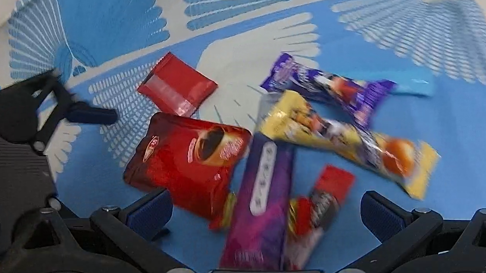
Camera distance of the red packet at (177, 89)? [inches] Around 10.9 in.
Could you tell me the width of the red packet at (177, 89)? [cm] 5.3 cm
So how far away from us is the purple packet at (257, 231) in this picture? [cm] Maybe 16.5 cm.
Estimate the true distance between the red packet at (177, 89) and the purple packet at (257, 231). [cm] About 16.9 cm, straight-line.
